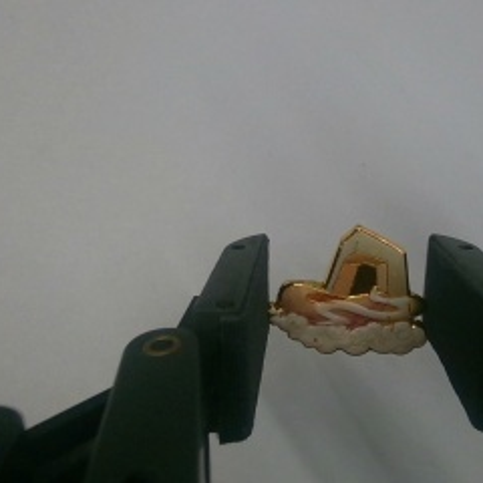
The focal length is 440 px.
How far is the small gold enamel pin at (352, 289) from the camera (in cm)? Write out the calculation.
True size: about 2.6 cm
Opposite edges: (280, 289), (409, 289)
Apparent size = 409 - 280 = 129 px
Depth = focal length * true size / apparent size = 440 * 2.6 / 129 = 8.9 cm
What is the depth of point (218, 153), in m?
0.169
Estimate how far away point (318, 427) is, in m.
0.138
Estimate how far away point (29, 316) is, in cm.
14.5
